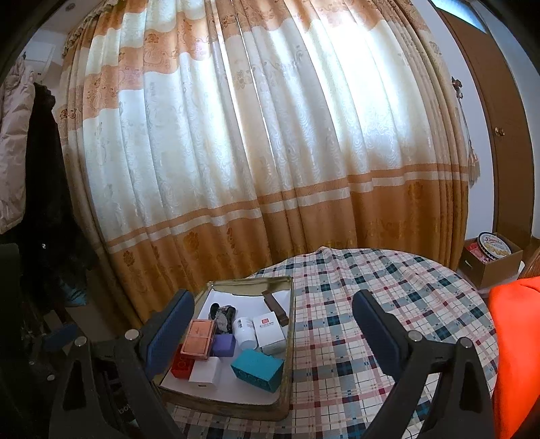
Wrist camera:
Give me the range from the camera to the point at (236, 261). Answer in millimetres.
788 millimetres or so.
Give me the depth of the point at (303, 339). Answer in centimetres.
Looks like 30.9 centimetres.
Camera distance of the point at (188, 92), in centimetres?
60.0 centimetres from the camera.
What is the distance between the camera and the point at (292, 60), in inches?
About 21.5 inches from the camera.
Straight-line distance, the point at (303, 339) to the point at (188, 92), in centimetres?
About 84.3 centimetres.
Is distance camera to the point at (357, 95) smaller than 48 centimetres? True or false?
False.
